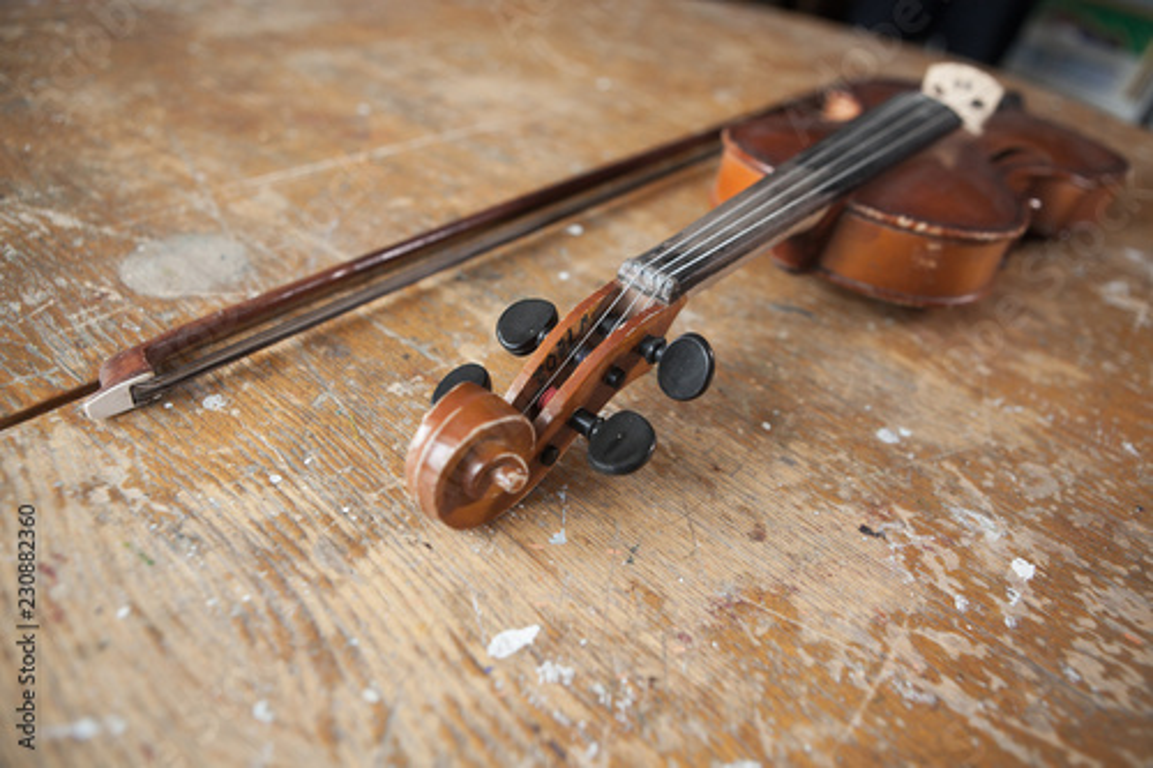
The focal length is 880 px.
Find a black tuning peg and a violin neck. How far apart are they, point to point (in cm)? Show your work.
Black tuning peg: at (616, 441), depth ≈ 33.8 cm
Violin neck: at (789, 197), depth ≈ 44.3 cm
Difference in the image plane ≈ 14.8 cm
Depth difference = 44.3 − 33.8 = 10.5 cm
Total distance = √(difference in the image plane² + depth difference²) = √(14.8² + 10.5²) = 18.1 cm
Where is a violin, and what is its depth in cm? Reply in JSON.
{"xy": [794, 204], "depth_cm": 43.8}
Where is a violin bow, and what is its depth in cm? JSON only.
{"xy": [374, 273], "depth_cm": 45.9}
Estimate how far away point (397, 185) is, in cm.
53.9
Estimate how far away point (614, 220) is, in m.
0.537
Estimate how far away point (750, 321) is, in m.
0.478
